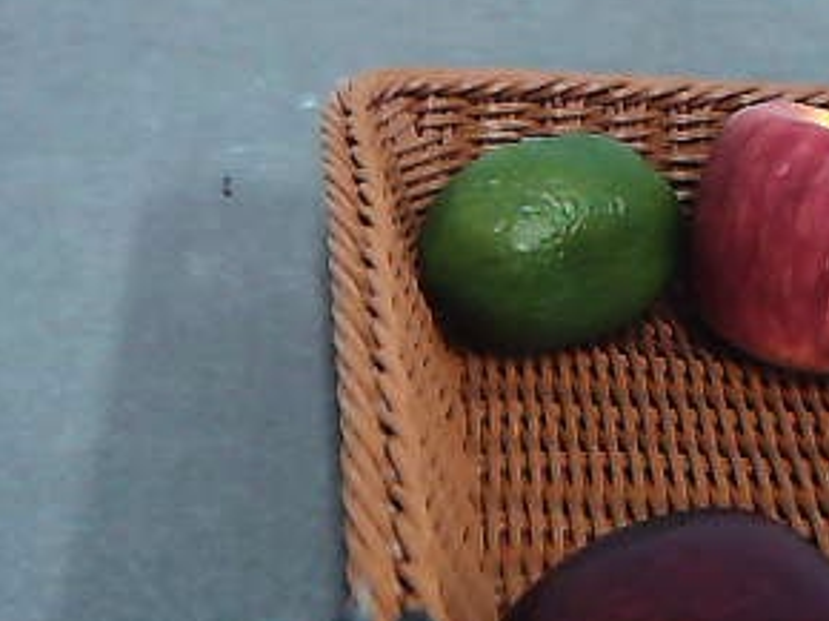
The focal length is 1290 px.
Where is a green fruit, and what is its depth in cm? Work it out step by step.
Pixel: (550, 241)
Edge pixels: (422, 260), (680, 223)
Span in pixels = sqrt((680 - 422)^2 + (260 - 223)^2) = 261 px
True span: about 7.2 cm
Distance from the camera = focal length * true span / span in pixels = 1290 * 7.2 / 261 = 35.6 cm
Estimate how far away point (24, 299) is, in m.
0.39
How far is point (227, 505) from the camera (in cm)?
32.1
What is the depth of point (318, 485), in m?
0.33
